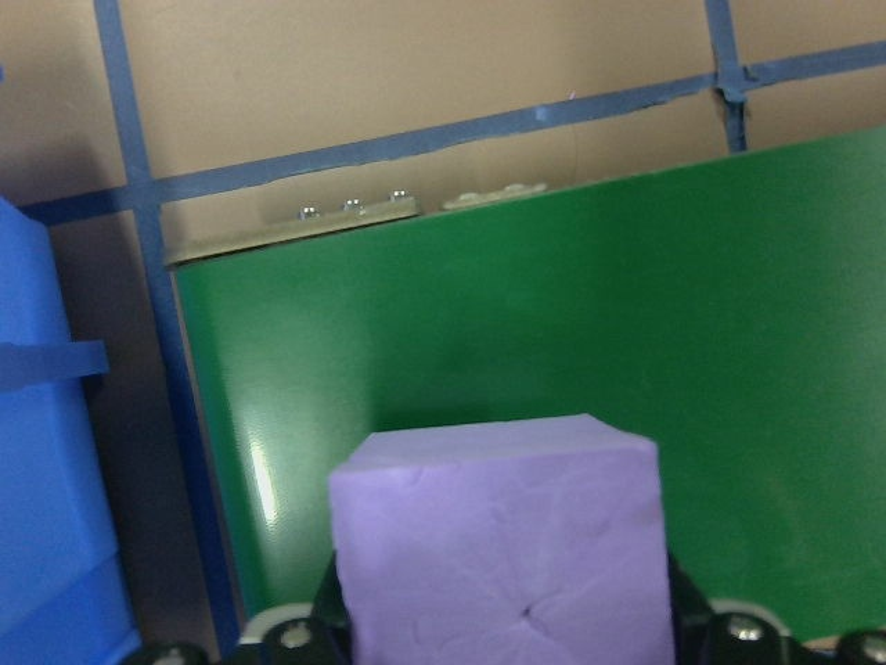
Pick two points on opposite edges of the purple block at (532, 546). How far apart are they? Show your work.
Actual size: about 6.5 cm
Endpoints: (336, 563), (665, 536)
Size in pixels = sqrt((665 - 336)^2 + (563 - 536)^2) = 330 px
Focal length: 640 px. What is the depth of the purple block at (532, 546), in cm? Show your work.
Distance = focal length * actual size / size in pixels = 640 * 6.5 / 330 = 12.6 cm
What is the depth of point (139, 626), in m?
0.26
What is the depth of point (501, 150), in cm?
25.8
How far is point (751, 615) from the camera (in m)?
0.12
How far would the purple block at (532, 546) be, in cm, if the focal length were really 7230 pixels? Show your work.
Distance = focal length * actual size / size in pixels = 7230 * 6.5 / 330 = 142.4 cm
